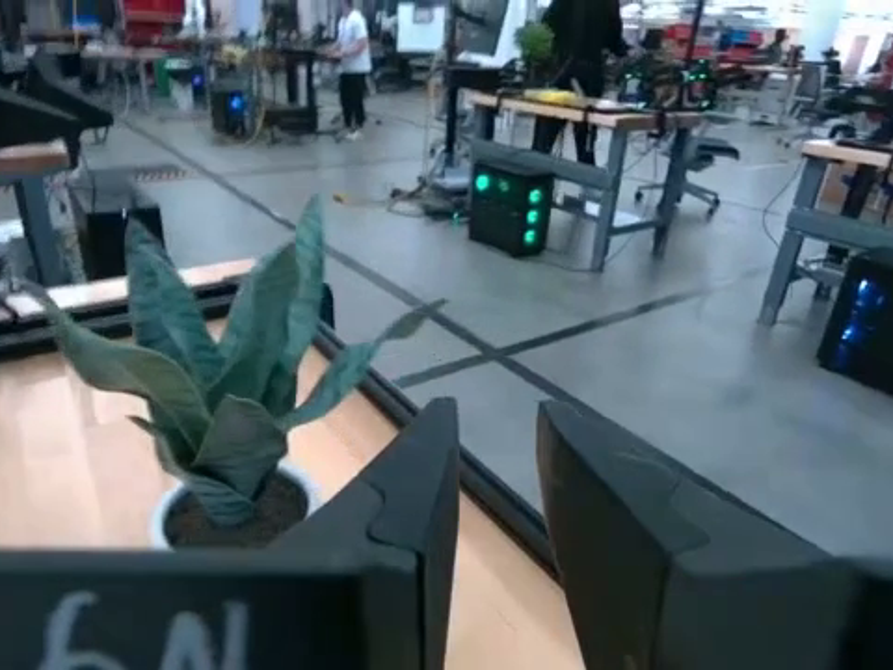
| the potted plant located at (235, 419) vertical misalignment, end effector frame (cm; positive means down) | 7.0 |
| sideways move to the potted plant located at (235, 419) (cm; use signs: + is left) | 9.4 |
